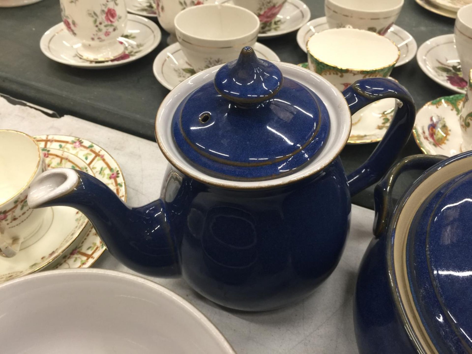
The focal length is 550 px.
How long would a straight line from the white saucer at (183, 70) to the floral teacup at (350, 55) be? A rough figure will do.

18 cm.

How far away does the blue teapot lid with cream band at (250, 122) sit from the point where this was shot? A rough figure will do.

36 cm.

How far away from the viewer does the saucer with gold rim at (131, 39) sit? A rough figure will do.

65 cm.

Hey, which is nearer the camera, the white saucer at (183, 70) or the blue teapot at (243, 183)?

The blue teapot.

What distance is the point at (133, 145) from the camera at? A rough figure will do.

54 cm.

